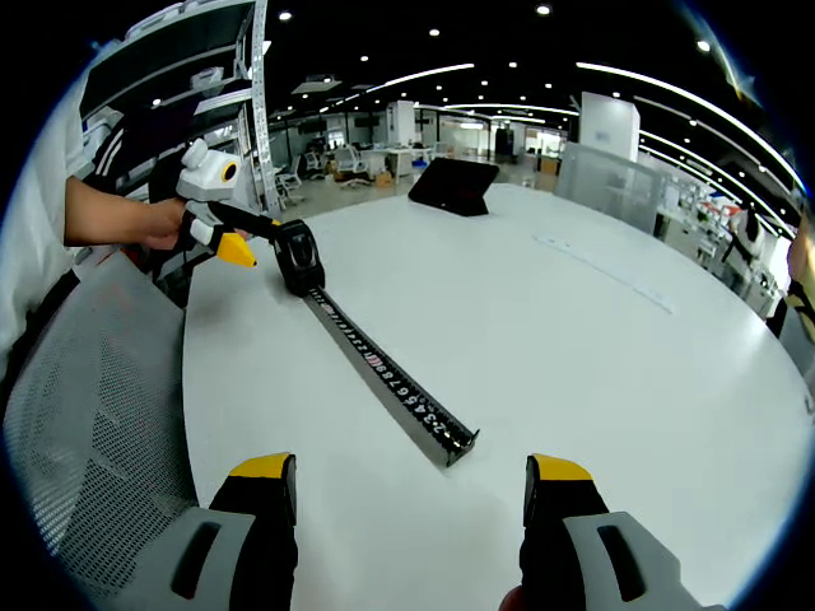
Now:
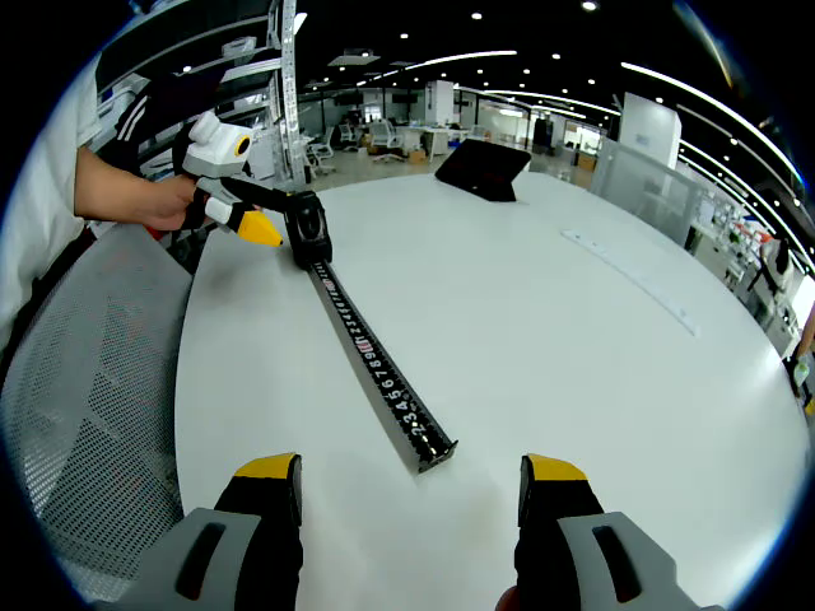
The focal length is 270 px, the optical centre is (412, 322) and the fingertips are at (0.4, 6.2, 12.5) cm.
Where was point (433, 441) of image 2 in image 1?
[455, 435]
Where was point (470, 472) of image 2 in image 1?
[484, 468]
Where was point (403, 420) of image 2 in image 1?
[424, 421]
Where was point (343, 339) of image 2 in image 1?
[351, 357]
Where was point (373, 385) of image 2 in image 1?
[390, 394]
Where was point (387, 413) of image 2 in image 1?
[408, 417]
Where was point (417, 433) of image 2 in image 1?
[439, 431]
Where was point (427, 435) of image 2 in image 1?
[448, 432]
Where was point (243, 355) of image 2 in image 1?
[252, 380]
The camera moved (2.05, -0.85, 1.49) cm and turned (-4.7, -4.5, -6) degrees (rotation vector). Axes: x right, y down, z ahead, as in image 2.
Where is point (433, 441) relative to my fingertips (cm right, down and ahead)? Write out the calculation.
In image 1: (455, 435)
Lens distortion: small
With the camera's turn undone = (455, 435) rotated by (4.7, 4.5, 6) degrees = (465, 416)
Shift in x = 465 - 433 = 32 px
Pixels from centre = 465 - 412 = 53 px
Depth = (focal length * move right - pixels from centre * move ahead) / shift = (270 * 2.05 - 53 * 1.49) / 32 = (553.5 - 78.97) / 32 = 474.53 / 32 = 14.8 cm
Right of the camera: about 1.2 cm
Down from the camera: about 7.0 cm
From the fingertips = (right, down, depth) - fingertips = (1.2, 7.0, 14.8) - (0.4, 6.2, 12.5) = (0.8, 0.8, 2.3) cm
Would closing now pinch that exact spot? no
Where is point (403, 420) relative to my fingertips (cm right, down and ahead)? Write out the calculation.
In image 1: (424, 421)
Lens distortion: small
With the camera's turn undone = (424, 421) rotated by (4.7, 4.5, 6) degrees = (436, 399)
Shift in x = 436 - 403 = 33 px
Pixels from centre = 436 - 412 = 24 px
Depth = (focal length * move right - pixels from centre * move ahead) / shift = (270 * 2.05 - 24 * 1.49) / 33 = (553.5 - 35.76) / 33 = 517.74 / 33 = 15.7 cm
Right of the camera: about -0.6 cm
Down from the camera: about 6.0 cm
From the fingertips = (right, down, depth) - fingertips = (-0.6, 6.0, 15.7) - (0.4, 6.2, 12.5) = (-1.0, -0.2, 3.2) cm
Would closing now pinch that exact spot? no
